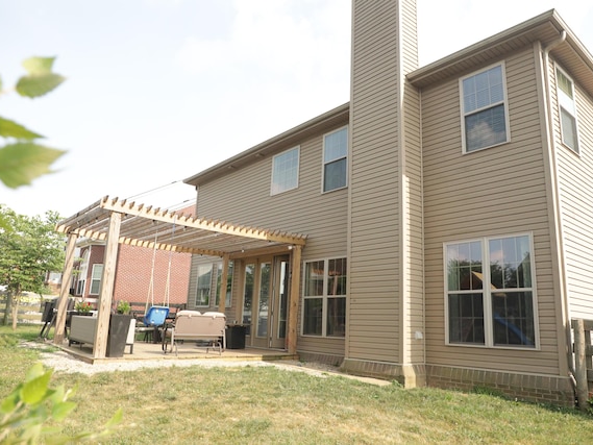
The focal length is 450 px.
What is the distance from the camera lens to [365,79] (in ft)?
31.1

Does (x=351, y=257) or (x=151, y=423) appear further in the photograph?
(x=351, y=257)

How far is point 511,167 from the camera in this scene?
290 inches

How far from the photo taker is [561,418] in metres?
5.32

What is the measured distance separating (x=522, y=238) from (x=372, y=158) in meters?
3.22

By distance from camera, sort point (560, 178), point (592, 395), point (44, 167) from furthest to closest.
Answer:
1. point (560, 178)
2. point (592, 395)
3. point (44, 167)

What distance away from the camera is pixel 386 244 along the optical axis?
8.29 m

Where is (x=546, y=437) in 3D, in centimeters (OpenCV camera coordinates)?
(256, 220, 450)

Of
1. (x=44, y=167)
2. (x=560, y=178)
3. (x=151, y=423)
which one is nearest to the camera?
(x=44, y=167)

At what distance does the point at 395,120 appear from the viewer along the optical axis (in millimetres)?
8638

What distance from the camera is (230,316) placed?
12.8 meters

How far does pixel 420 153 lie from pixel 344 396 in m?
5.05

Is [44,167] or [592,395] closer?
[44,167]

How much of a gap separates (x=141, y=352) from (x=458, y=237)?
654cm

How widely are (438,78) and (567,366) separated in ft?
18.2

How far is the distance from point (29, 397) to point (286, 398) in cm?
522

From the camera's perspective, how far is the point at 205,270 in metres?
14.6

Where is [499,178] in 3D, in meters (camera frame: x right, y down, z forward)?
(3.45, -0.74, 7.48)

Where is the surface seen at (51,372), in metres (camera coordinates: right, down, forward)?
(-0.32, 0.20, 0.59)

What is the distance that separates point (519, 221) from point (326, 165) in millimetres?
4944

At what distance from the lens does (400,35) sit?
890 centimetres

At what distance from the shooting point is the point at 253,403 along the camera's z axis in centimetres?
516

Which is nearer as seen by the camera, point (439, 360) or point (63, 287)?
point (439, 360)
